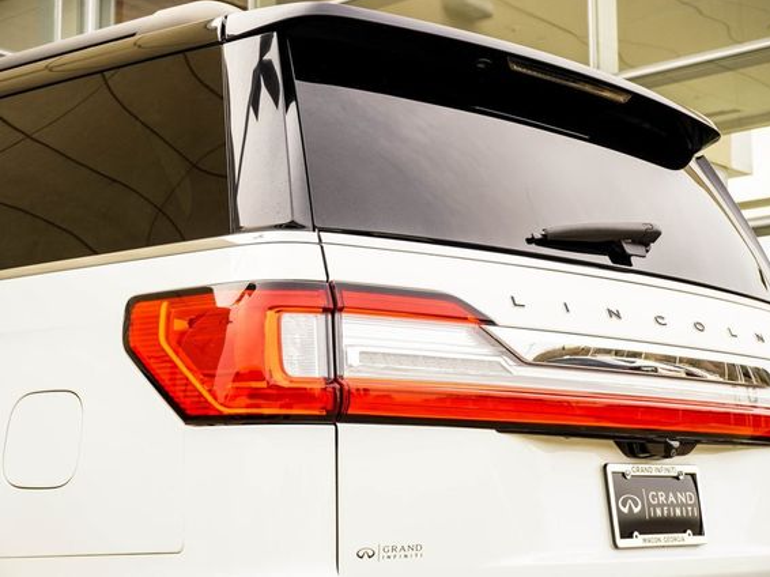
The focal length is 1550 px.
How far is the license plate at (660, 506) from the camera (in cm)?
307.2
